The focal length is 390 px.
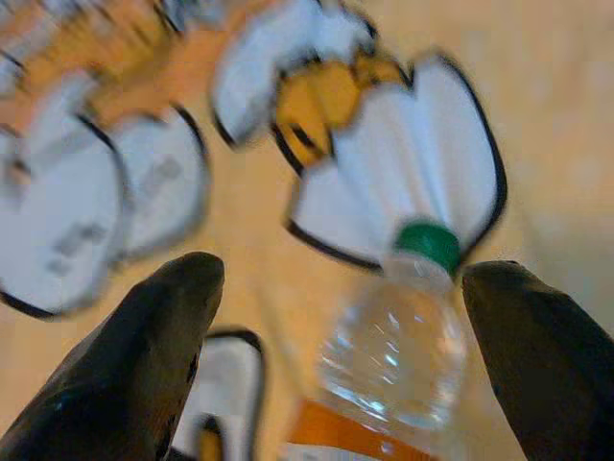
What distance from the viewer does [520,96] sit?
21.1 centimetres

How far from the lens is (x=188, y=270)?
0.09 m

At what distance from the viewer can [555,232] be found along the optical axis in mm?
172

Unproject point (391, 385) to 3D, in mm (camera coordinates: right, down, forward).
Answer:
(34, 65, 162)

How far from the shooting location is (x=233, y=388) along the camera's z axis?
0.18m

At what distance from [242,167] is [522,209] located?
165mm

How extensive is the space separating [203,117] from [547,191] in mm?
235

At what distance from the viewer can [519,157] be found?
0.638ft

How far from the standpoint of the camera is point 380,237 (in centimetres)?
19.8

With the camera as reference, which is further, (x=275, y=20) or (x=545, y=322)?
(x=275, y=20)

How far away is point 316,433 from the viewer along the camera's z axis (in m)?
0.16

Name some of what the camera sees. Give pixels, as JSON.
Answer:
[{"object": "bottle", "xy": [393, 354]}]

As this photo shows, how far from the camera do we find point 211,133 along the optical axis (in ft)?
0.93

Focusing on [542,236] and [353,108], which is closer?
[542,236]

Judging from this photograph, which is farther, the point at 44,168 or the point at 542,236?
the point at 44,168

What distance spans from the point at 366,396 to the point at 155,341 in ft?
0.40

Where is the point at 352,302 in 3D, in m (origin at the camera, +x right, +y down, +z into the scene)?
(0.020, 0.035, 0.186)

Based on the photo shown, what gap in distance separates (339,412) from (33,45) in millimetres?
630
